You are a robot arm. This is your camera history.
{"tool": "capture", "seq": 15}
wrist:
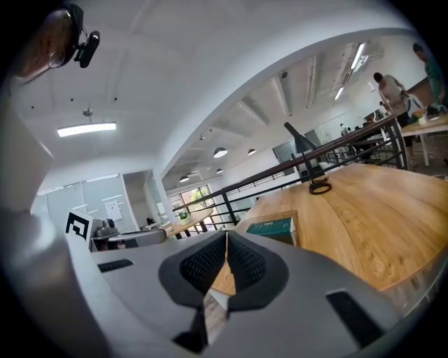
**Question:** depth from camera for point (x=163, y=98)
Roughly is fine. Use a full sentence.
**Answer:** Looking through the camera, point (x=163, y=98) is about 2.1 m away.

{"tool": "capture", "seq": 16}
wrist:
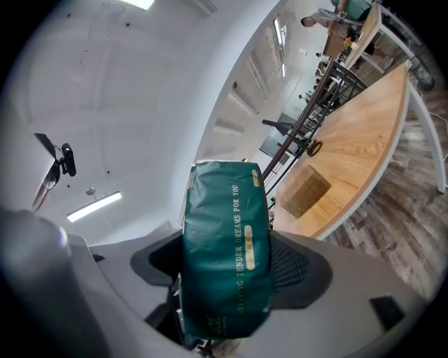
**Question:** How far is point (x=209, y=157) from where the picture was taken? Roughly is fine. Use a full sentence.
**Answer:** From the lens, point (x=209, y=157) is about 5.2 m away.

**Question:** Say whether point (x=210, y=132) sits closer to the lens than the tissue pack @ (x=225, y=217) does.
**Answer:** no

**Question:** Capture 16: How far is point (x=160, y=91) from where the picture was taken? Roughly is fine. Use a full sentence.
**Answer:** In camera coordinates, point (x=160, y=91) has a depth of 1.8 m.

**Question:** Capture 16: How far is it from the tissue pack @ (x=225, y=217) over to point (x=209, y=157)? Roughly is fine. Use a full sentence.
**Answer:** The tissue pack @ (x=225, y=217) and point (x=209, y=157) sit about 5.3 m from each other.

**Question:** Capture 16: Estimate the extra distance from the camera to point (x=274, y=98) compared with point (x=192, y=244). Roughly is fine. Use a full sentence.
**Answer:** The distance from the camera to point (x=274, y=98) exceeds that to point (x=192, y=244) by 4.9 m.

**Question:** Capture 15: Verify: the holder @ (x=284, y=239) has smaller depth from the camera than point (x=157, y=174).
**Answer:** yes

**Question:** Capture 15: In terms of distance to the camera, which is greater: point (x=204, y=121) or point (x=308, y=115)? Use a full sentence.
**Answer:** Of point (x=204, y=121) and point (x=308, y=115), the one with the larger depth is point (x=308, y=115).

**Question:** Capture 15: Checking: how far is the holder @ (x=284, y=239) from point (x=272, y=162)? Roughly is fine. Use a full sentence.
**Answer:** The direct distance between the holder @ (x=284, y=239) and point (x=272, y=162) works out to 6.7 m.

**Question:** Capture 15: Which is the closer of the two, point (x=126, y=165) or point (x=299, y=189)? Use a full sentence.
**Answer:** In the depth comparison of point (x=126, y=165) and point (x=299, y=189), the closer one is point (x=299, y=189).

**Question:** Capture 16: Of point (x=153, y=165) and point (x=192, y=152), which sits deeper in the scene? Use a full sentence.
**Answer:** Between point (x=153, y=165) and point (x=192, y=152), the more distant from the lens is point (x=153, y=165).

